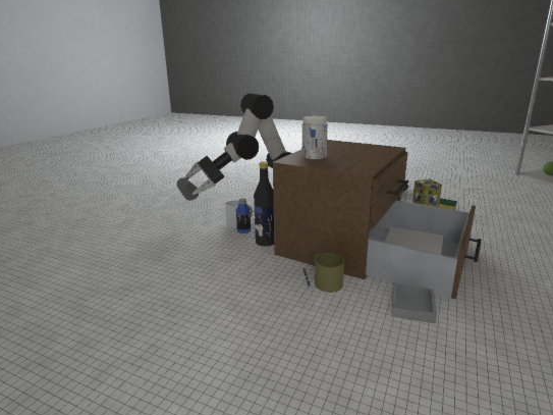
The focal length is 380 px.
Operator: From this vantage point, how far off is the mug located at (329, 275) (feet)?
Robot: The distance from the camera to the mug located at (329, 275) comes out to 3.5 feet.
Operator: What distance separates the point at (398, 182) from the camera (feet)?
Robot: From where the picture was taken, the point at (398, 182) is about 4.1 feet away.
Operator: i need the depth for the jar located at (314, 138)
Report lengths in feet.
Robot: The distance between the lens and the jar located at (314, 138) is 3.8 feet.
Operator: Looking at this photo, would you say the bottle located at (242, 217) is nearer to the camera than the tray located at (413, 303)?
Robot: nope
